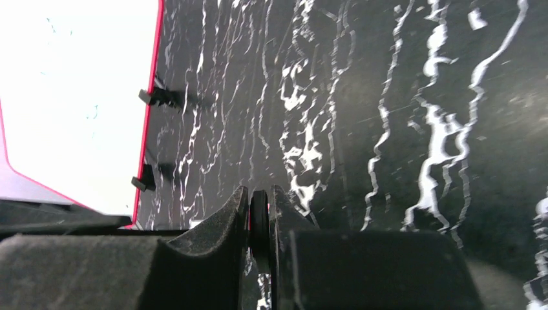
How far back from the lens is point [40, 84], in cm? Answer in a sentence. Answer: Relative to the camera, point [40, 84] sits at a depth of 45.5 centimetres.
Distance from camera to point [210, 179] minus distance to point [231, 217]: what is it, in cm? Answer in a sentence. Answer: The offset in depth of point [210, 179] relative to point [231, 217] is 27.2 centimetres.
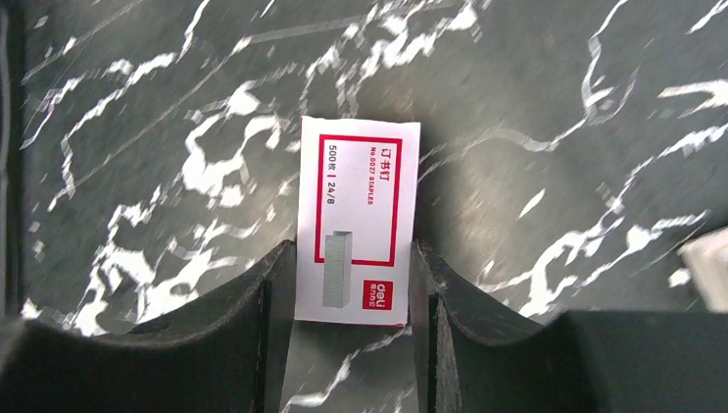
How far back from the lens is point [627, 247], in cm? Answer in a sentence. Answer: Relative to the camera, point [627, 247] sits at a depth of 14.7 centimetres.
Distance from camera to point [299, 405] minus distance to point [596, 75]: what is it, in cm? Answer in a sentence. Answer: The offset in depth of point [299, 405] relative to point [596, 75] is 2.6 centimetres.
